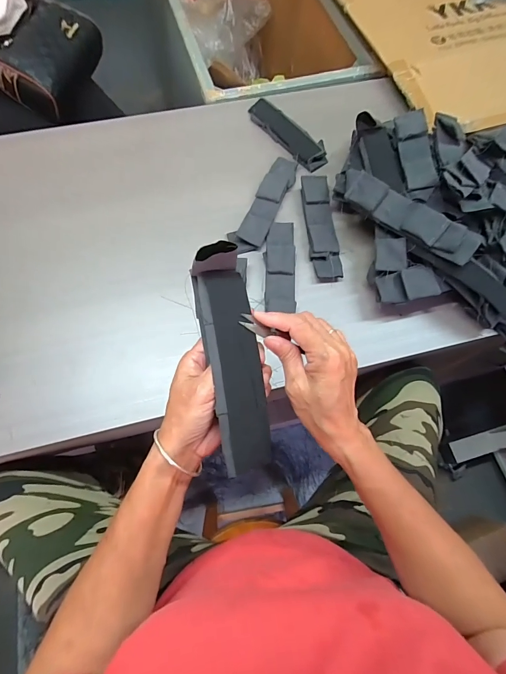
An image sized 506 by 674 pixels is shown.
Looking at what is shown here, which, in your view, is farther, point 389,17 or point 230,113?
point 389,17

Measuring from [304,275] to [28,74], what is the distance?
27.22 inches

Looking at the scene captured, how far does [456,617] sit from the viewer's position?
27.8 centimetres

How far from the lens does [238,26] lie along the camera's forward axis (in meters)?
1.16

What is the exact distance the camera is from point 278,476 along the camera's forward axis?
111.9cm

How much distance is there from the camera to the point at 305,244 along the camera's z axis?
0.57m

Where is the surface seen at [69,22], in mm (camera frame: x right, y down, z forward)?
(-386, -663, 719)

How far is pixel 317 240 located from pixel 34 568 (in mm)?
608

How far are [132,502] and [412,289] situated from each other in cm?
44.2

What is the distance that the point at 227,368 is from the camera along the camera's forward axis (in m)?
0.30

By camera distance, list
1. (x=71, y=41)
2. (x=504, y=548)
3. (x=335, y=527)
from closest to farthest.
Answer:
(x=335, y=527)
(x=71, y=41)
(x=504, y=548)

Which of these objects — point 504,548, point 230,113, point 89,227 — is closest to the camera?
point 89,227

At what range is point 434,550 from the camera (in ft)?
0.96

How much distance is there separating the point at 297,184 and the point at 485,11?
0.62m

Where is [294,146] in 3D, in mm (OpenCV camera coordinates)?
(77, -355, 634)

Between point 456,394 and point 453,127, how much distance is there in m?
1.06

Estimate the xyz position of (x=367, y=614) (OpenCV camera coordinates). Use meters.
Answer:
(0.082, 0.197, 0.242)

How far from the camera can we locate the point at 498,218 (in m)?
0.50

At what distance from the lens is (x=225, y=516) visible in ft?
3.04

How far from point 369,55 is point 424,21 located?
13.2 centimetres

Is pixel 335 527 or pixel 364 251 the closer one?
pixel 335 527

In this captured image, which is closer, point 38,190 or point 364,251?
point 364,251

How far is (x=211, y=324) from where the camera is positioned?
30.8 cm
